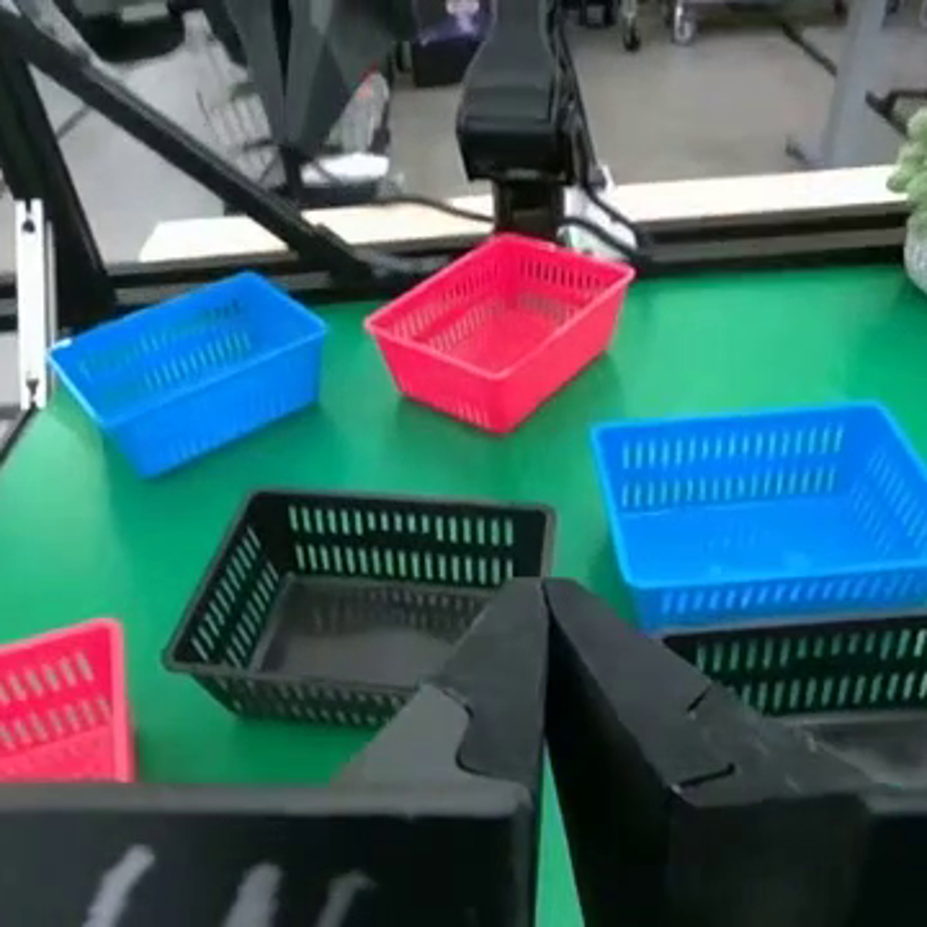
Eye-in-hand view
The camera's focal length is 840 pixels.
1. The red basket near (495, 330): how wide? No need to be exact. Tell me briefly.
About 0.16 metres, judging by the image.
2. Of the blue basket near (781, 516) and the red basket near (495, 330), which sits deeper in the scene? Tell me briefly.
Looks like the red basket.
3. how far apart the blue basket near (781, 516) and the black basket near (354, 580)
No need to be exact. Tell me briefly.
That's roughly 0.22 metres.
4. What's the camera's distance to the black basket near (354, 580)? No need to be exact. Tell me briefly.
The black basket near (354, 580) sits about 0.43 metres away.
